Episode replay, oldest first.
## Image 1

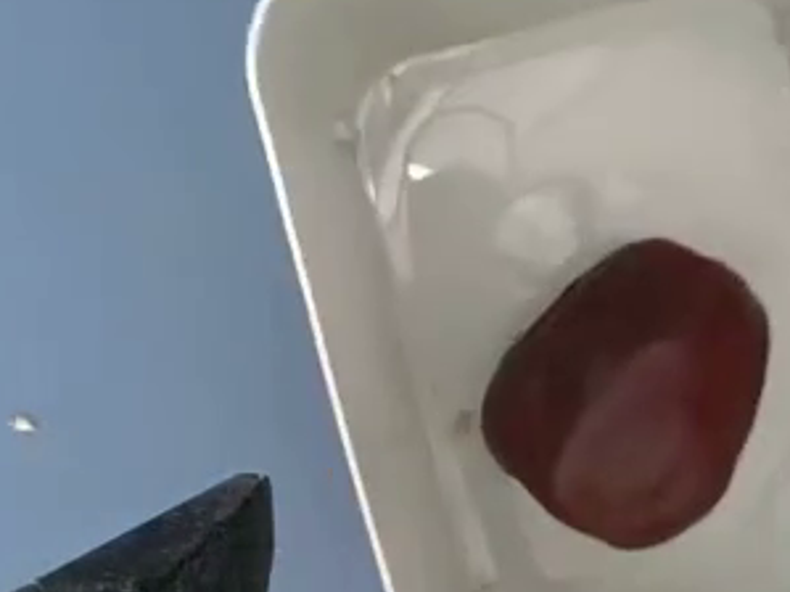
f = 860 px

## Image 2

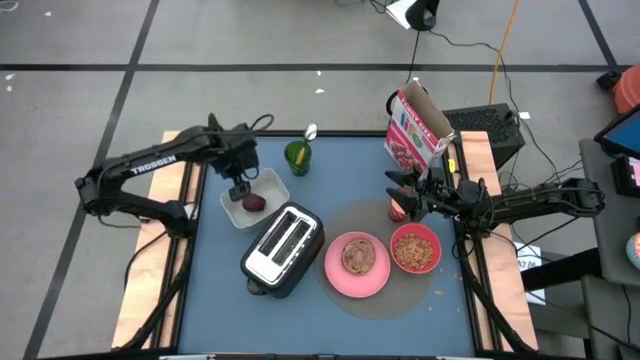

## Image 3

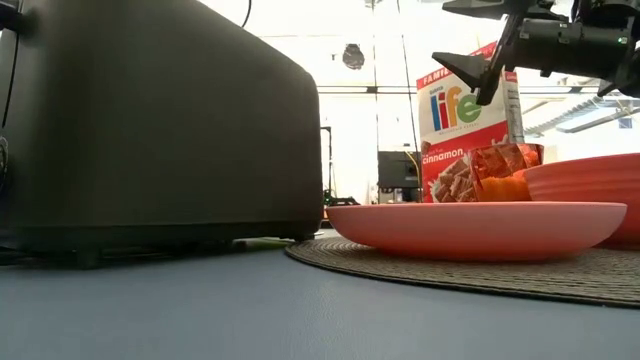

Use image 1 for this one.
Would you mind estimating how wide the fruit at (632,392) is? 0.072 m
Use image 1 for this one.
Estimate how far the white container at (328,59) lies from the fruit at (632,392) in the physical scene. 0.103 m
